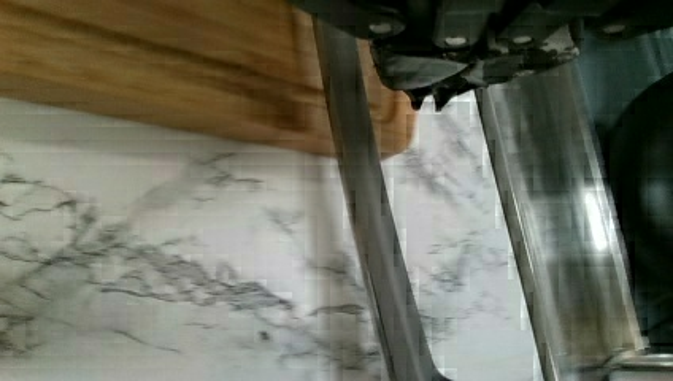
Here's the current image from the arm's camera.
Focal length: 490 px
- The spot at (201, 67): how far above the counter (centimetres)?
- Its height is 1.9 cm.
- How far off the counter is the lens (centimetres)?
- It's 18.7 cm up.
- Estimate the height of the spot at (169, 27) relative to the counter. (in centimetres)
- It's 2.0 cm up.
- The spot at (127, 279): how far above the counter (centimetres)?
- It's 0.0 cm up.
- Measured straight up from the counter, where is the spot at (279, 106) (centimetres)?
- Its height is 1.9 cm.
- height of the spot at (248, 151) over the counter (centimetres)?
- Its height is 0.0 cm.
